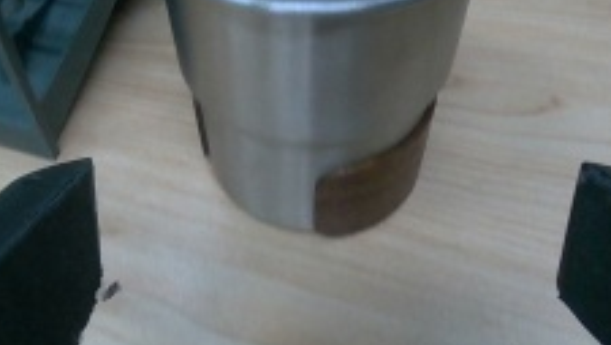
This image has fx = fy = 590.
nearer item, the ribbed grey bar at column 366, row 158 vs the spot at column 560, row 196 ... Ribbed grey bar not visible.
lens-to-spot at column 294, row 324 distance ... 15.5 cm.
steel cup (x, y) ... column 321, row 17
